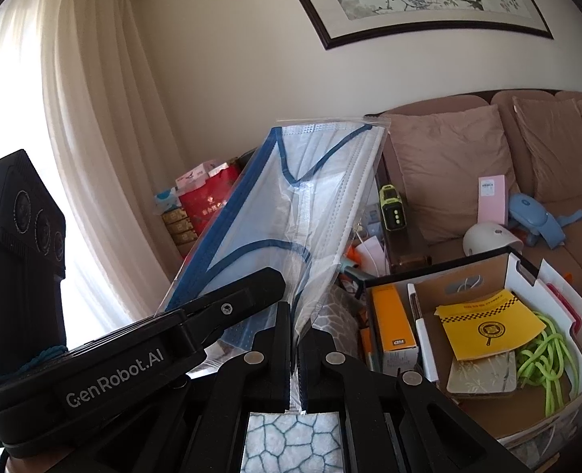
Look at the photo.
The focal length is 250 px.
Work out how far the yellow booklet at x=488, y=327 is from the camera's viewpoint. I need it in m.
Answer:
~0.215 m.
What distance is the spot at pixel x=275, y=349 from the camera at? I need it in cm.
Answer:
~8.0 cm.
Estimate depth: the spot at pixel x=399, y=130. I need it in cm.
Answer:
~84.3 cm.
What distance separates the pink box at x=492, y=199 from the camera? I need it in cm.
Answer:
~63.4 cm.
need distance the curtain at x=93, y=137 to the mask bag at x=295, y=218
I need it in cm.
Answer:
~91.4 cm.
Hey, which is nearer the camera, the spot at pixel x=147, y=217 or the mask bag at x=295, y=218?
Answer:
The mask bag at x=295, y=218.
